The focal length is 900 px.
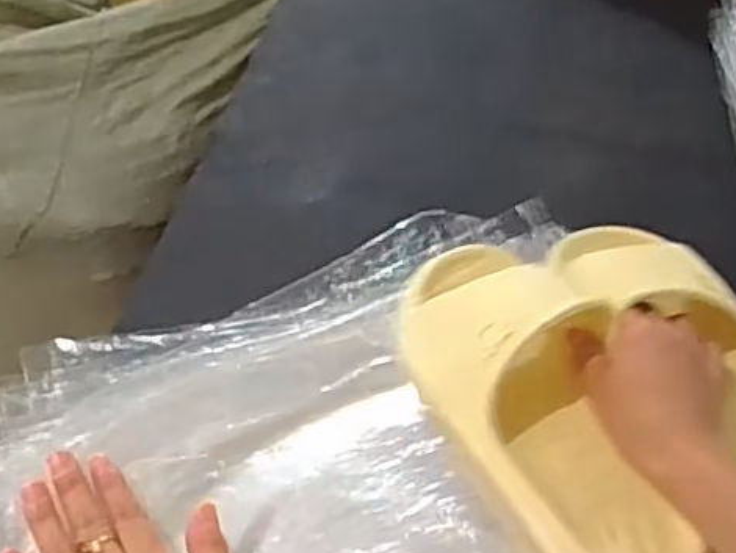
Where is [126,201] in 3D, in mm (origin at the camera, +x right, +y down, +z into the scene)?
(-253, -76, 1006)

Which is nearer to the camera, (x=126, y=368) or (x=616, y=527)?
(x=616, y=527)

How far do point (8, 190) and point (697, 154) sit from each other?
0.689 metres

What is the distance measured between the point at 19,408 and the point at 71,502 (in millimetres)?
72

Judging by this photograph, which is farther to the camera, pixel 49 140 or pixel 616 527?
pixel 49 140

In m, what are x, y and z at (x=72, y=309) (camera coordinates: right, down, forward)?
(-0.312, 0.038, 1.006)

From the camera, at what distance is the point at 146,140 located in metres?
1.009

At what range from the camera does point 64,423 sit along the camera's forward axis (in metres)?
0.506

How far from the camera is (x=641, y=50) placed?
0.852 metres

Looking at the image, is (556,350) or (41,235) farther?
(41,235)

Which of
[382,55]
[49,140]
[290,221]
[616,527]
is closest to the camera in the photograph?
[616,527]

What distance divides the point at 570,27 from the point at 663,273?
0.426m

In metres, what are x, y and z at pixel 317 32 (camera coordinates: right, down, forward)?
(-0.046, -0.230, 0.902)

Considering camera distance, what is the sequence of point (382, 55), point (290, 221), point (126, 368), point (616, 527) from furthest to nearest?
point (382, 55) → point (290, 221) → point (126, 368) → point (616, 527)

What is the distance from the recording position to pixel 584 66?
2.786 feet

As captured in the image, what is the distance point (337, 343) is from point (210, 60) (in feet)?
1.895

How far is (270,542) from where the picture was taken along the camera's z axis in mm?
472

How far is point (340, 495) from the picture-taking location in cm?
48.9

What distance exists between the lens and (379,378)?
1.811ft

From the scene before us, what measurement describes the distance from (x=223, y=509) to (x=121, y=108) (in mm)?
629

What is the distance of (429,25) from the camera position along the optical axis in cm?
92.5

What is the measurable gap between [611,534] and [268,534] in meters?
0.182

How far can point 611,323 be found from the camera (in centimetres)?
51.1
